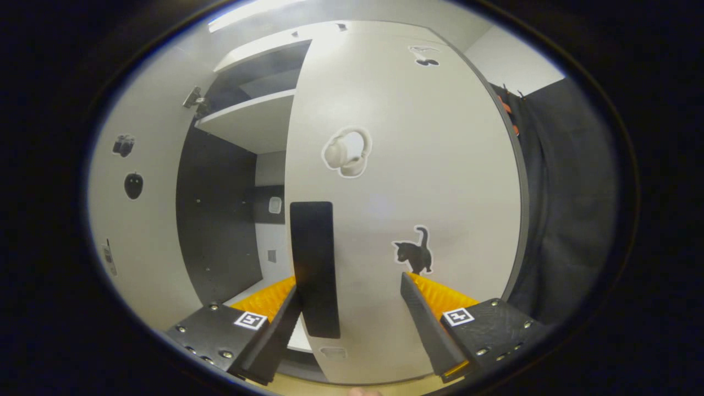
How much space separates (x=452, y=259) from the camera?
0.141 m

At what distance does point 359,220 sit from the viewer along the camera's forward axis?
147 mm

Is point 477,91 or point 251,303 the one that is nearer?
point 251,303

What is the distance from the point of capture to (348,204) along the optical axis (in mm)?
147

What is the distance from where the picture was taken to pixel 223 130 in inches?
10.31

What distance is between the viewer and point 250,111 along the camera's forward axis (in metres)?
0.226

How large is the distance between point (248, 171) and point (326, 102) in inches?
14.69

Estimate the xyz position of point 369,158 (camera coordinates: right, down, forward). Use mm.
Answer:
(14, -43, 148)

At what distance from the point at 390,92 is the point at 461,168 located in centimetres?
11.4

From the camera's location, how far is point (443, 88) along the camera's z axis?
146mm

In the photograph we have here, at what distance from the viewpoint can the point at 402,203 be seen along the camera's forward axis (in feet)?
0.476

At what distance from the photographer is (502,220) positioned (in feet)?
0.453

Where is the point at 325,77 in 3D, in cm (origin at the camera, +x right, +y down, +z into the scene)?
(-3.2, -16.3, 15.4)

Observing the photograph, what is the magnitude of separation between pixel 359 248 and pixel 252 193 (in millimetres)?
421

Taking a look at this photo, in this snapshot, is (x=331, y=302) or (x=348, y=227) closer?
(x=331, y=302)

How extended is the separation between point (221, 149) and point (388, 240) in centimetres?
40.5

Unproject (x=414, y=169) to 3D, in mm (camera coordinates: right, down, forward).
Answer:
(54, -33, 145)

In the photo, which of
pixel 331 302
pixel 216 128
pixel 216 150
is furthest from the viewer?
pixel 216 150

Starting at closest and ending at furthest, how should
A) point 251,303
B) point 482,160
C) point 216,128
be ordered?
1. point 251,303
2. point 482,160
3. point 216,128

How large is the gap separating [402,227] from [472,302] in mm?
90

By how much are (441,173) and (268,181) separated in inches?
17.54

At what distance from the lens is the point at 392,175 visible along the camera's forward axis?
14.6 centimetres

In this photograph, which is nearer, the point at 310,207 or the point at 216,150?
the point at 310,207
